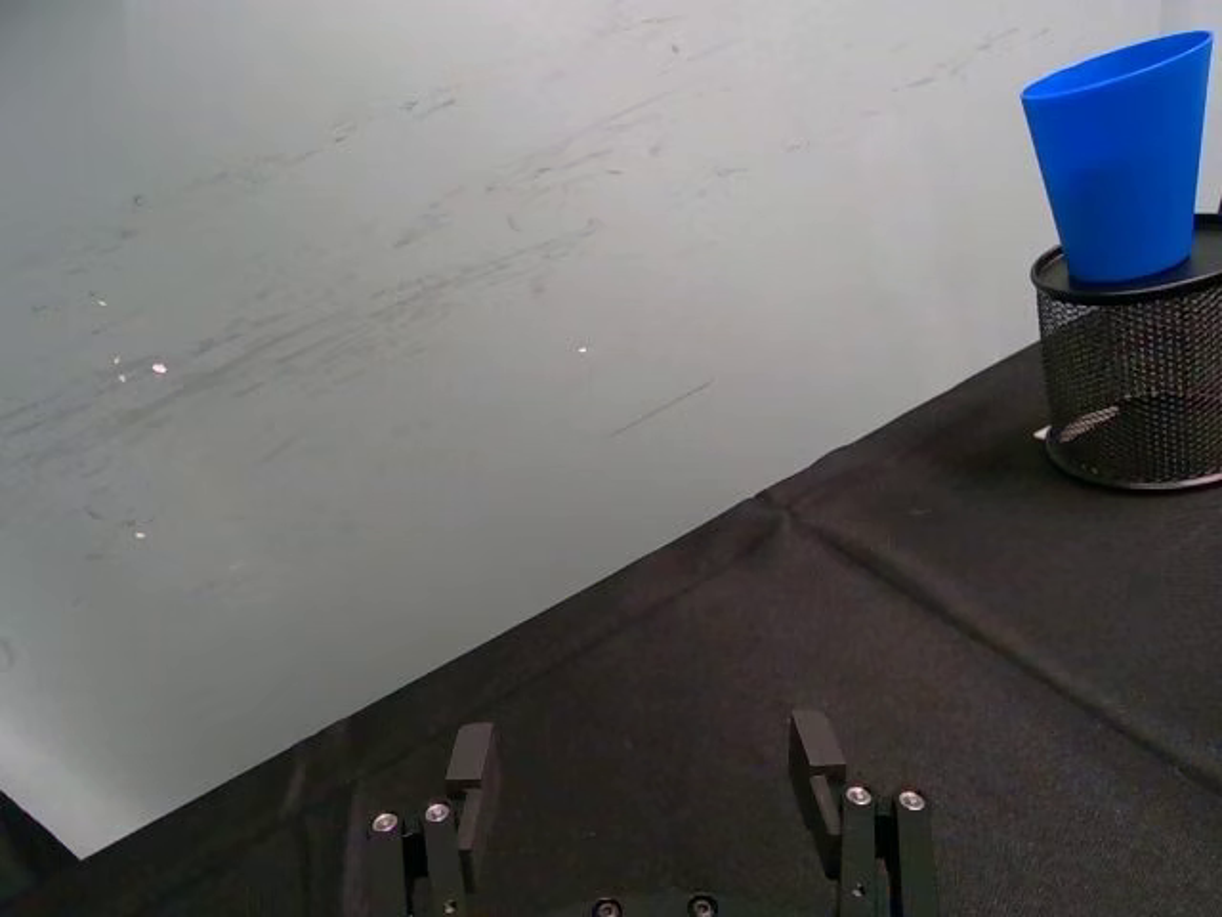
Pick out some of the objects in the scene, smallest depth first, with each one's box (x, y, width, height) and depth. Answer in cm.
- blue plastic cup: [1022, 31, 190, 252], 28.2 cm
- black mesh basket: [1031, 214, 191, 275], 31.7 cm

